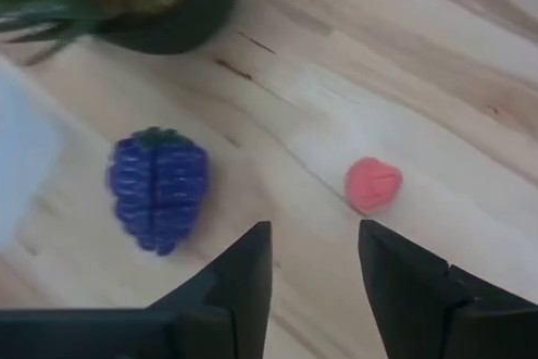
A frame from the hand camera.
Prompt: Measure the width of the pink berry from the image.
Response: 2.7 cm.

